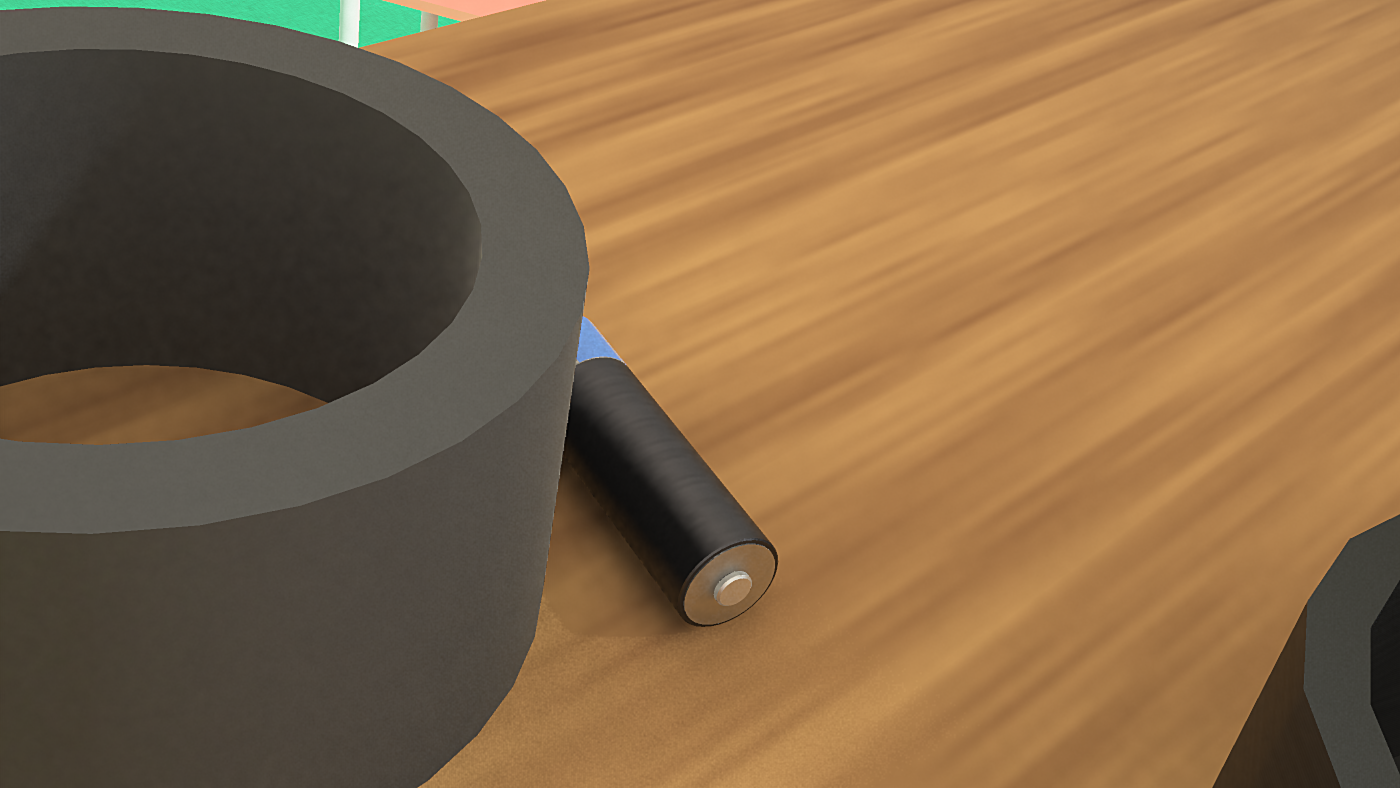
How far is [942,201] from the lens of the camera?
312 mm

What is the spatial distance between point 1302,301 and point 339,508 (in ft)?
0.678

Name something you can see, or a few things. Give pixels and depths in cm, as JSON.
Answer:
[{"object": "battery", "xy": [662, 492], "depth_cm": 21.3}]

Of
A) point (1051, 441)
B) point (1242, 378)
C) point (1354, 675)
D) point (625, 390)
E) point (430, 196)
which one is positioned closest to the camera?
point (1354, 675)

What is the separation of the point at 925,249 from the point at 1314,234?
0.270 ft

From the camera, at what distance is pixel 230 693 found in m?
0.159

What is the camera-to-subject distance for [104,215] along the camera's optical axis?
22.2 cm

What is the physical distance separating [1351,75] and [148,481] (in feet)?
1.051

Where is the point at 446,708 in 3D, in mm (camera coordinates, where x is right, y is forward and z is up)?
(-27, 184, -34)

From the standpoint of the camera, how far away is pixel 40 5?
222.2cm

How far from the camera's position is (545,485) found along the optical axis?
0.186 m

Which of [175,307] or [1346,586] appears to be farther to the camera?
[175,307]

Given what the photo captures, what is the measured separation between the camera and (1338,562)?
0.578ft

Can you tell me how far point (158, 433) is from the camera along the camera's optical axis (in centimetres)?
22.7

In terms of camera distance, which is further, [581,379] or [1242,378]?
[1242,378]

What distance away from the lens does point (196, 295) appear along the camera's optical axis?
232 mm

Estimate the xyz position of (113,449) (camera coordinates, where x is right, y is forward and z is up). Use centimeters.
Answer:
(-5.2, 15.1, -0.5)

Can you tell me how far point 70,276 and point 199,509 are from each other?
0.091 metres
